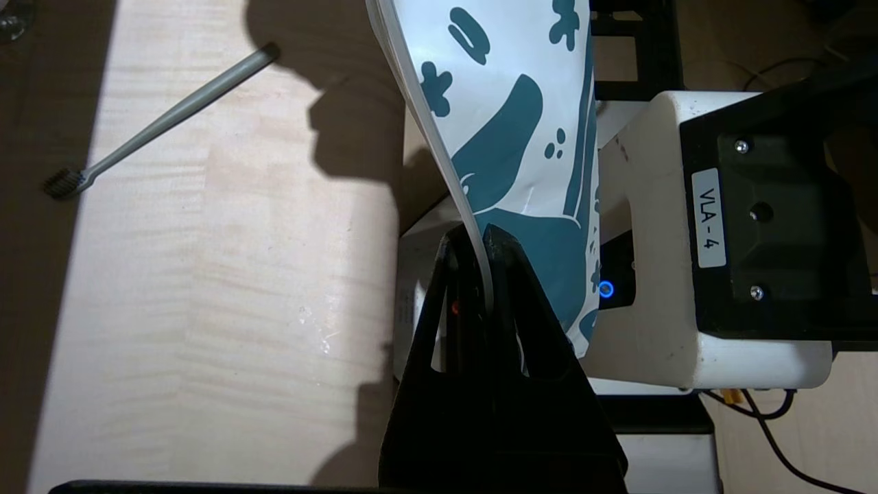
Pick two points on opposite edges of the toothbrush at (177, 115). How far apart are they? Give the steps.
True size ≈ 17.7 cm
Endpoints: (48, 195), (280, 53)
Size in pixels = √((280 − 48)² + (195 − 53)²) = 272 px
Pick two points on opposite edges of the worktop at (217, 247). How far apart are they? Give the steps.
True size ≈ 21.0 cm
Endpoints: (73, 241), (396, 256)
Size in pixels = √((396 − 73)² + (256 − 241)²) = 323 px
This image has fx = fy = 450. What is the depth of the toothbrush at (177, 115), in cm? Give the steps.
Depth = focal length × true size ÷ size in pixels = 450 × 17.7 ÷ 272 = 29.3 cm
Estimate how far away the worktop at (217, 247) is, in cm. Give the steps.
Depth = focal length × true size ÷ size in pixels = 450 × 21.0 ÷ 323 = 29.3 cm
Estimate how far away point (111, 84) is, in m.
0.307
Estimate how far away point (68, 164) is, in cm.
29.5
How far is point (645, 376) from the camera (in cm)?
21.9
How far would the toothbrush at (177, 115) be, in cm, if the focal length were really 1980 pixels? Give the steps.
Depth = focal length × true size ÷ size in pixels = 1980 × 17.7 ÷ 272 = 128.8 cm
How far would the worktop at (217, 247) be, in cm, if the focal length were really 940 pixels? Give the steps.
Depth = focal length × true size ÷ size in pixels = 940 × 21.0 ÷ 323 = 61.1 cm
